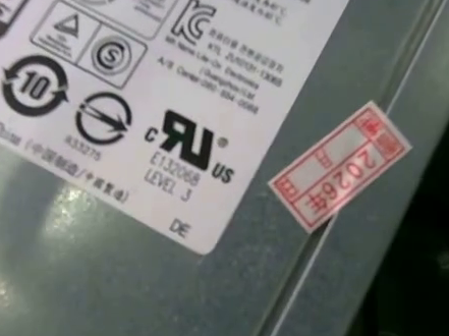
Prompt: How much length does the red-and-white sticker have? (Unit: centimeters)
Response: 1.5 cm.

Prompt: Depth estimate for the large grey power supply box, please.
(1) 12.9 cm
(2) 2.5 cm
(3) 4.3 cm
(4) 7.4 cm
Response: 3

Prompt: What's the z-distance of the red-and-white sticker from the camera?
(1) 4.3 cm
(2) 2.7 cm
Response: 1

